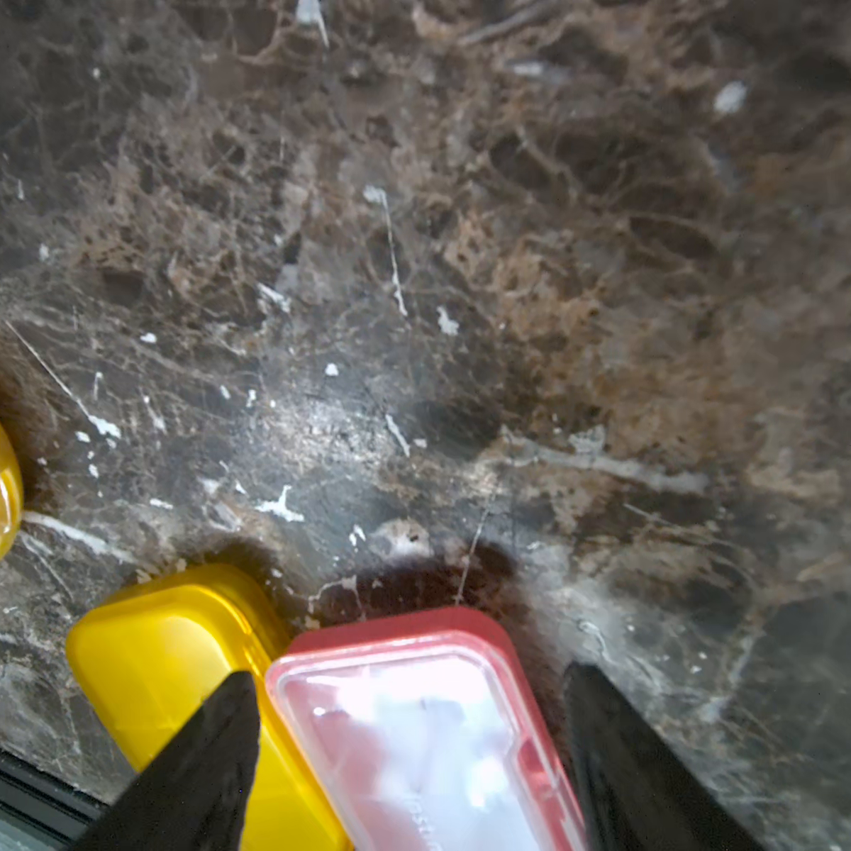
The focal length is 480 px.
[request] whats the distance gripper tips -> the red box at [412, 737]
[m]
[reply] 0.03 m
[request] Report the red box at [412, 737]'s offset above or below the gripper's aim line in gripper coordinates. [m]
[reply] 0.03 m down
